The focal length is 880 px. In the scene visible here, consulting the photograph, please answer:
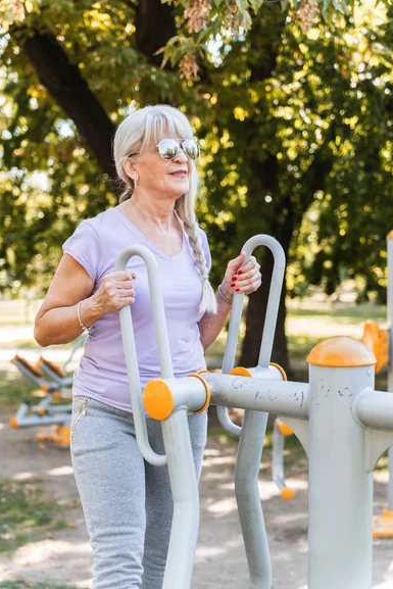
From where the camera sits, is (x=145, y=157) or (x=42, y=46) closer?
(x=145, y=157)

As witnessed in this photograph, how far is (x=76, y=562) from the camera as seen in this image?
3.96 m

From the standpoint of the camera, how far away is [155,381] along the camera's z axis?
176 cm

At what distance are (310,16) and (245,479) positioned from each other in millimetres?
2262

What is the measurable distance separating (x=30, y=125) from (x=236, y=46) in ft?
8.32

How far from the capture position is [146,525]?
232cm

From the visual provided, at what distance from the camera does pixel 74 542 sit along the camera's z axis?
4.27m

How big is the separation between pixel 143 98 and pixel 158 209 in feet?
12.6

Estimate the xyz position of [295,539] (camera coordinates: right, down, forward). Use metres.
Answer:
(0.48, 1.19, 4.28)

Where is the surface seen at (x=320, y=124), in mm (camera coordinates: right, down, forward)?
(1076, -1486, 7673)

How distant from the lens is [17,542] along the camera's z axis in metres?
4.23

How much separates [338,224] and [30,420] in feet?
13.4

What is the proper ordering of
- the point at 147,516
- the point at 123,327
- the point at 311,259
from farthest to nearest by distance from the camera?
the point at 311,259 > the point at 147,516 > the point at 123,327

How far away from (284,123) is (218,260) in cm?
165

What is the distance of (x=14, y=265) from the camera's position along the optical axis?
31.7ft

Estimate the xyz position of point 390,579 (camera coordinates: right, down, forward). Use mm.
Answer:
(801, 1176, 3645)

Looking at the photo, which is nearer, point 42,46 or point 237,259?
point 237,259

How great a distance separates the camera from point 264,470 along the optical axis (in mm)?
5766

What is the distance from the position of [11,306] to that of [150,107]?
88.7 ft

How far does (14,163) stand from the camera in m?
8.72

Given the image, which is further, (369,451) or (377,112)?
(377,112)

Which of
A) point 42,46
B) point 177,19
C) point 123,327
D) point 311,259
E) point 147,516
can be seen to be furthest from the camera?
point 311,259

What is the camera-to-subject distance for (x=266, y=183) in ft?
26.1
